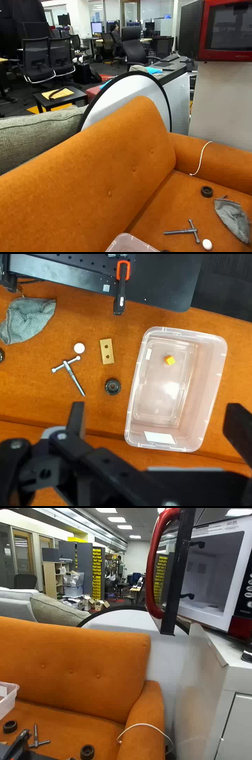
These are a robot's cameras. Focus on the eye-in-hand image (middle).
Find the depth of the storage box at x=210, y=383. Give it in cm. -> 88.3 cm
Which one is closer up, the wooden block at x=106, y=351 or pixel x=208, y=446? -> The wooden block at x=106, y=351
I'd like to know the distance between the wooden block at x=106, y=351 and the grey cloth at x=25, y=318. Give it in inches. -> 11.5 in
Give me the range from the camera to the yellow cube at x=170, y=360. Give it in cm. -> 91.5 cm
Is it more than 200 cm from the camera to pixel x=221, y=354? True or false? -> False
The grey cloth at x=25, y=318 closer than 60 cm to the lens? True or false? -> False
